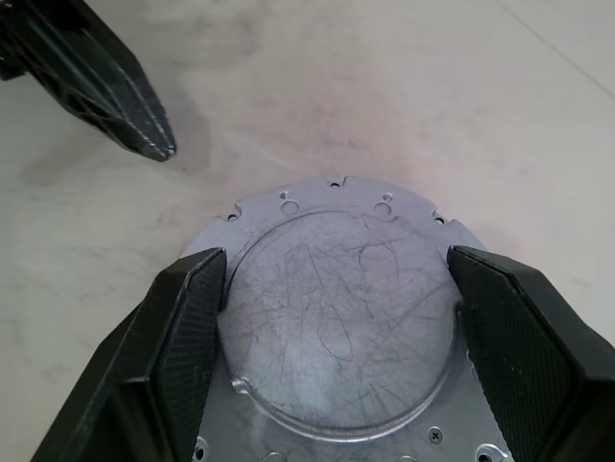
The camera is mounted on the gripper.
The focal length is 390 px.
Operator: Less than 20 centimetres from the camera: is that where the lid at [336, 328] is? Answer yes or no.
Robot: yes
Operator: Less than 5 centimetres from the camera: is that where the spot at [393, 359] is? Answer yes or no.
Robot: no
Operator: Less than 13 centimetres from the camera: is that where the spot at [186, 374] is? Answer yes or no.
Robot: yes
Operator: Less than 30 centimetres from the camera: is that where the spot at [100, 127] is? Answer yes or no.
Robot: yes
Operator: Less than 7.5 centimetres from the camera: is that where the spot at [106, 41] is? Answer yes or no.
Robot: no
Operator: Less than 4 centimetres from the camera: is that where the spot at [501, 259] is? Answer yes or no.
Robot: no
